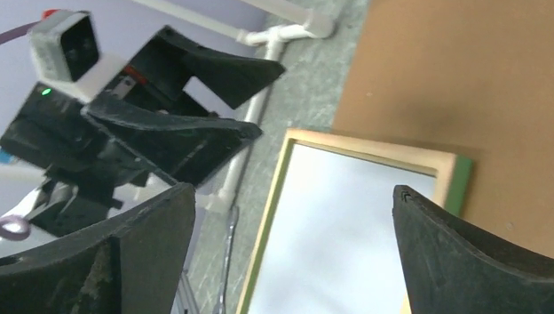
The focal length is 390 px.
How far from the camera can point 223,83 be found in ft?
1.210

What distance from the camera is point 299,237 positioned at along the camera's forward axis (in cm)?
53.4

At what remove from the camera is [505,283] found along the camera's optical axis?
0.206 ft

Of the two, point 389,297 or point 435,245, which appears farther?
point 389,297

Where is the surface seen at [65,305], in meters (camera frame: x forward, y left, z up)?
(0.075, 0.039, -0.028)

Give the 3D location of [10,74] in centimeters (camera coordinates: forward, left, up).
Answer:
(81.1, 53.8, 16.8)

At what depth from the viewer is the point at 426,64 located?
1.254ft

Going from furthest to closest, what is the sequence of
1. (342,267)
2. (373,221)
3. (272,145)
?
(272,145), (342,267), (373,221)

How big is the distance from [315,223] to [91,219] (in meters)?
0.258

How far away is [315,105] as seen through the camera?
58.7cm

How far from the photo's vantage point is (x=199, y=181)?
12.23 inches

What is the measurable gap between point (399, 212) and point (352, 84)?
0.389 metres

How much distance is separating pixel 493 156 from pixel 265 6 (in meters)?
0.390

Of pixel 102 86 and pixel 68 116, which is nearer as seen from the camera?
pixel 102 86

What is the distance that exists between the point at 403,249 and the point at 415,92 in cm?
29.1

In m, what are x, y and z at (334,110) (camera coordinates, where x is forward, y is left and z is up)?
(0.534, -0.081, 0.065)

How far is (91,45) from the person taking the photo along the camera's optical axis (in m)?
0.316

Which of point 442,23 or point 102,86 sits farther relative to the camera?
point 442,23

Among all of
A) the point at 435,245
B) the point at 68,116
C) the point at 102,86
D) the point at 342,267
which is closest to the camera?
the point at 435,245

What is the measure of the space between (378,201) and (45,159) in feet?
1.060

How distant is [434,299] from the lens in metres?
0.099

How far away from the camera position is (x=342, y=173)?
0.475 m
